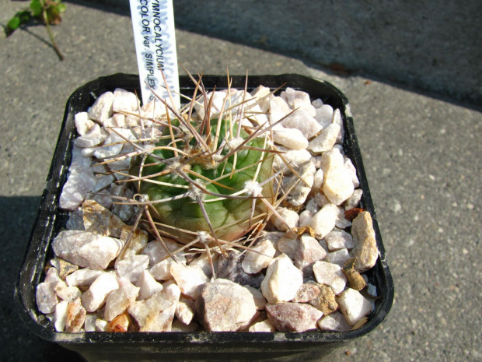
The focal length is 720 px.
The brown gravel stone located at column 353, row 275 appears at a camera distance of 16.4 centimeters.
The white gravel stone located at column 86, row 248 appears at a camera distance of 16.7 centimeters.
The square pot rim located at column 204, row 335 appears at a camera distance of 15.0 centimeters.
